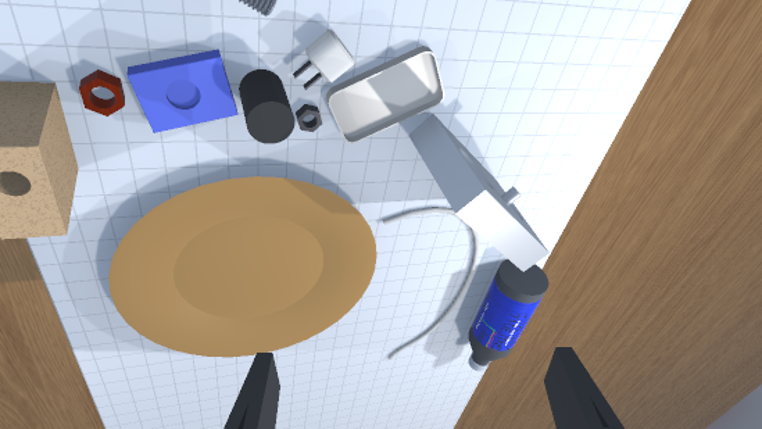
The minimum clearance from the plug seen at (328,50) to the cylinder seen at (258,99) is 11 millimetres.
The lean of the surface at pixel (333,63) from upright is 90 degrees.
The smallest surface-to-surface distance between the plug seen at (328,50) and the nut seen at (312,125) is 20 millimetres.
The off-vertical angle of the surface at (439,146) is 0 degrees.
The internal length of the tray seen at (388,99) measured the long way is 93 millimetres.
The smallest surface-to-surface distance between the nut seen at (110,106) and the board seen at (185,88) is 8 millimetres.
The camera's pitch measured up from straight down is 45 degrees.
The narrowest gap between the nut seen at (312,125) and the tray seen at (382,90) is 9 millimetres.
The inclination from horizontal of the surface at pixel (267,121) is 0 degrees.
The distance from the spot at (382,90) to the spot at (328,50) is 73 millimetres.
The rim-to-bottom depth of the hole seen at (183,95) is 5 millimetres.
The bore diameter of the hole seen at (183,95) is 24 millimetres.
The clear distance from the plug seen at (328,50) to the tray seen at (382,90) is 13 millimetres.
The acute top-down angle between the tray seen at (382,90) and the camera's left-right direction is 18 degrees.
